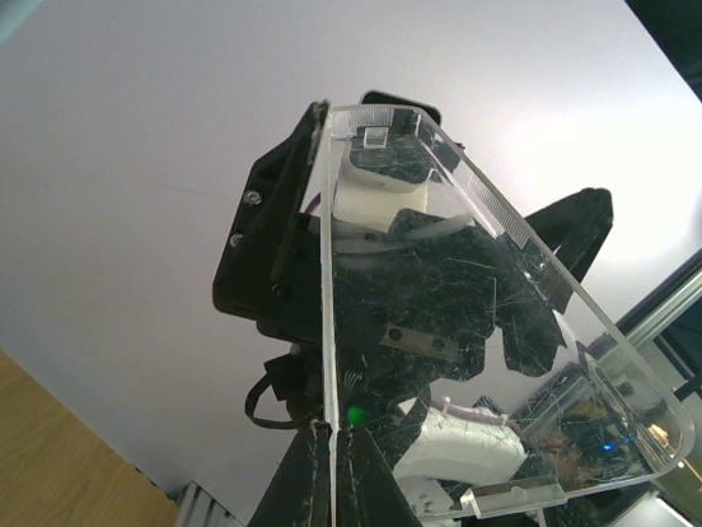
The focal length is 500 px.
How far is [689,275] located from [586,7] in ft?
1.483

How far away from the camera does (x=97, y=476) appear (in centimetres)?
58.6

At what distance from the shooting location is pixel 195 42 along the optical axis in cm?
65.7

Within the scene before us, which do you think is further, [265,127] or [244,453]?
[244,453]

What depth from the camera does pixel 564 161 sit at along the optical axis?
2.463 ft

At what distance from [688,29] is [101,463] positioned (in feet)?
8.224

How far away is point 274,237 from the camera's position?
7.27 inches

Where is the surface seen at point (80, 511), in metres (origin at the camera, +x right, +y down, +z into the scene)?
(-0.300, 0.274, 0.528)

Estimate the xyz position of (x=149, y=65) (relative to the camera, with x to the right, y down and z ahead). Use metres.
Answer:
(-0.267, -0.262, 0.655)

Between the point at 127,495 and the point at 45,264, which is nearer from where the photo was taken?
the point at 127,495

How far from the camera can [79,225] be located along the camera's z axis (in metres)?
0.663

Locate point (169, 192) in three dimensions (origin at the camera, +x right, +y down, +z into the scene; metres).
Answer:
(-0.247, -0.096, 0.674)

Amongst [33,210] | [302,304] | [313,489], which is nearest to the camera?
[313,489]

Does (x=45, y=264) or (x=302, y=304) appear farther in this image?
(x=45, y=264)

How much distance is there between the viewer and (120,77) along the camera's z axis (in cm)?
65.3

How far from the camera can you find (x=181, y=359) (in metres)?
0.700

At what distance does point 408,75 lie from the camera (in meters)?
0.699

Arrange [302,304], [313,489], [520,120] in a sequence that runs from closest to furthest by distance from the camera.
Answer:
[313,489], [302,304], [520,120]

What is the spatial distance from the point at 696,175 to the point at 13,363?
102.2cm

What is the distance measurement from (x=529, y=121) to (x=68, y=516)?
2.520 feet

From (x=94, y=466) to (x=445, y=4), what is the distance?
0.758 meters

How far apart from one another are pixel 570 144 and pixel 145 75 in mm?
607

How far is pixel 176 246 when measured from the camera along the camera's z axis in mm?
682
